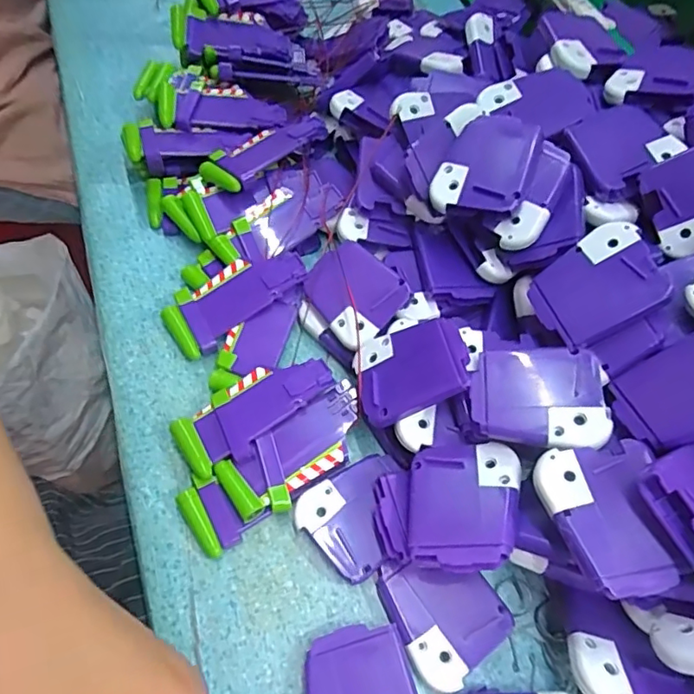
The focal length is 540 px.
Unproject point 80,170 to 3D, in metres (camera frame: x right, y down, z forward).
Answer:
(-0.198, -0.130, 0.402)

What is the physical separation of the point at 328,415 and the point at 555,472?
0.402 feet

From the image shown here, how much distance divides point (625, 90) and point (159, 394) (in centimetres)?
33.2

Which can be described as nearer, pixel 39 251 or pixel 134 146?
pixel 134 146

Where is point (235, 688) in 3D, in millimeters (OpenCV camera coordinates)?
(-52, 160, 255)

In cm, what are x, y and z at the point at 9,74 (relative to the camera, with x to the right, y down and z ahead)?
(-39.5, -31.9, 63.7)

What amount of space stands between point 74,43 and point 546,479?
52.4 centimetres

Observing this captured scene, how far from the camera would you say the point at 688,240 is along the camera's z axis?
0.934ft

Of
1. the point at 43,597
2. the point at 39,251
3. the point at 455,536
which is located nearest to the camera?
the point at 43,597

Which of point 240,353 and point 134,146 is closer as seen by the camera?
point 240,353

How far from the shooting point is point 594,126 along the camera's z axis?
0.33 m

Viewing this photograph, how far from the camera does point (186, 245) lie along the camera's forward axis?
1.226 ft

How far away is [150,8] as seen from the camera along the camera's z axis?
1.620 feet

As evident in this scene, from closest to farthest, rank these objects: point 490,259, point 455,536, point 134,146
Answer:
point 455,536 < point 490,259 < point 134,146

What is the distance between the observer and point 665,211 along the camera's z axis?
0.29 m

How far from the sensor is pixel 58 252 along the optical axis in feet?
2.42

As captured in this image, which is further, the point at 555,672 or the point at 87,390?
the point at 87,390

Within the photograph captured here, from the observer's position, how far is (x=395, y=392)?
285 mm

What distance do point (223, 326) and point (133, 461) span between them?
0.09 metres

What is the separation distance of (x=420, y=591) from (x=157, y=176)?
1.035 ft

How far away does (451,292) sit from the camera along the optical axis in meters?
0.33

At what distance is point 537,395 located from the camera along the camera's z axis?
0.26 metres

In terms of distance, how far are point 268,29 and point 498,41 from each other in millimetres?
184
